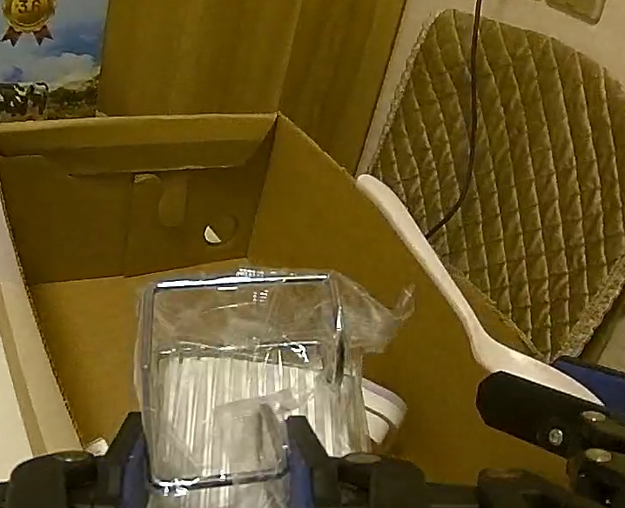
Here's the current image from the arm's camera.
Is distance camera to the spot at [350, 51] smaller than 60 cm? no
Measure the spot at [112, 357] to the spot at [33, 186], straight line. 12 cm
What's the z-distance of the spot at [112, 357] from the camera? 40 cm
